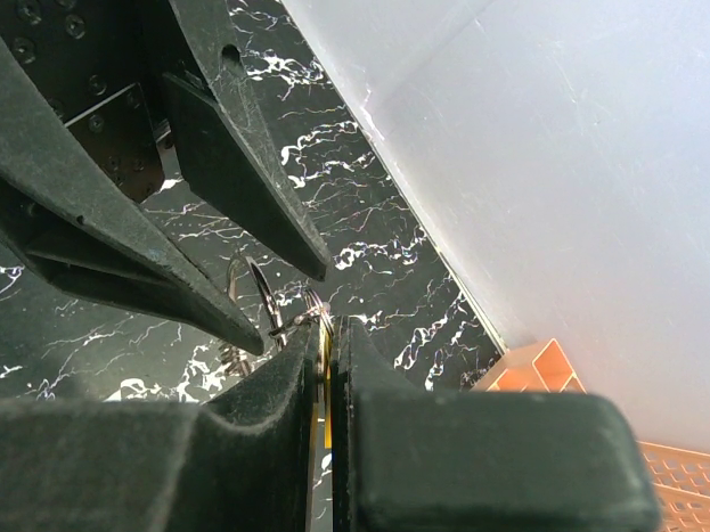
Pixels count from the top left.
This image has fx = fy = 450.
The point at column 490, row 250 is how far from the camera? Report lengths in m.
From the lens, the point at column 490, row 250 is about 0.724 meters away.
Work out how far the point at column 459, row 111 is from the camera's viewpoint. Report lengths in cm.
The point at column 459, row 111 sits 67.1 centimeters from the camera.
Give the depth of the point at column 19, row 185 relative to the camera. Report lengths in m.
The camera is separated from the point at column 19, row 185 by 0.103 meters.
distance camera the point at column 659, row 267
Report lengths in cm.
From where the picture was taken, the point at column 659, row 267 is about 58.0 centimeters away.
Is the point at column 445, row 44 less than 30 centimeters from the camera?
No
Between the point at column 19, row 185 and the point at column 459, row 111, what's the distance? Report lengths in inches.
The segment joining the point at column 19, row 185 and the point at column 459, row 111 has a length of 25.6 inches.
